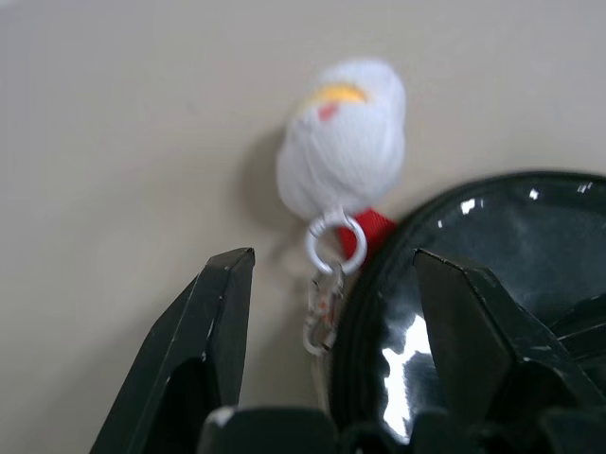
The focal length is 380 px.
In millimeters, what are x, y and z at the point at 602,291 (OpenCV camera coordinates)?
(113, 24, 138)

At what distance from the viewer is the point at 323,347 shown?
0.125 metres

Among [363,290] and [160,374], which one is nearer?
[160,374]

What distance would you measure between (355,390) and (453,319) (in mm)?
50

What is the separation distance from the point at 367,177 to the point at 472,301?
0.202 feet

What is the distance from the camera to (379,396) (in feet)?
0.384

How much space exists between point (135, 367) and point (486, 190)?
0.137 meters

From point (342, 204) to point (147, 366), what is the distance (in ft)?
0.282

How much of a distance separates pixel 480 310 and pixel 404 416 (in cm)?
6.4

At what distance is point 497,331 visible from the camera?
0.066 metres

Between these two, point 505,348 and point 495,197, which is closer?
point 505,348

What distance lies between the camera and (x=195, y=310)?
0.229ft

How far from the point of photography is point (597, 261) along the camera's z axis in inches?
5.60

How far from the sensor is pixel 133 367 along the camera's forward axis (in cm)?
6.2

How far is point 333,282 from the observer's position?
0.130 m

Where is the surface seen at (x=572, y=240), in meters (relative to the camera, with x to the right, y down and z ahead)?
(0.106, 0.005, 0.145)

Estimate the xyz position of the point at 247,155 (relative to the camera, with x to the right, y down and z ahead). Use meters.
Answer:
(-0.025, -0.033, 0.170)

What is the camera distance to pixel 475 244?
141 mm

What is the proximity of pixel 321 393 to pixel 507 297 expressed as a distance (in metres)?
0.073

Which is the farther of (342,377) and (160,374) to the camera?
(342,377)

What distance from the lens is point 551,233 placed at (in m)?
0.146
